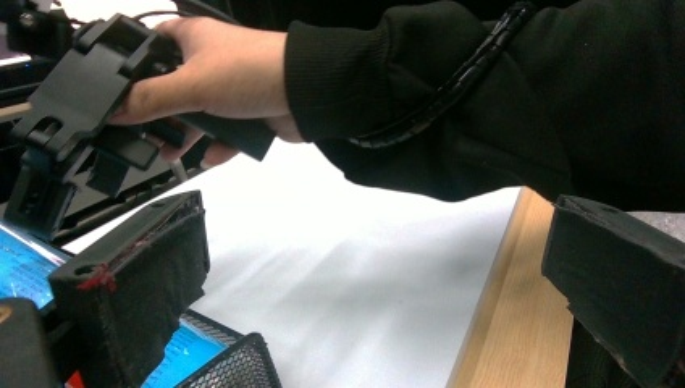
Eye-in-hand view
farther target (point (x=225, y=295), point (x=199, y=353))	point (x=225, y=295)
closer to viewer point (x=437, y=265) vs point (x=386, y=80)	point (x=386, y=80)
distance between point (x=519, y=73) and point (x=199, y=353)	0.24 m
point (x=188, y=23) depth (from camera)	0.21 m
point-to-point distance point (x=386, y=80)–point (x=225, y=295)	0.25 m
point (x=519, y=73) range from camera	0.18 m
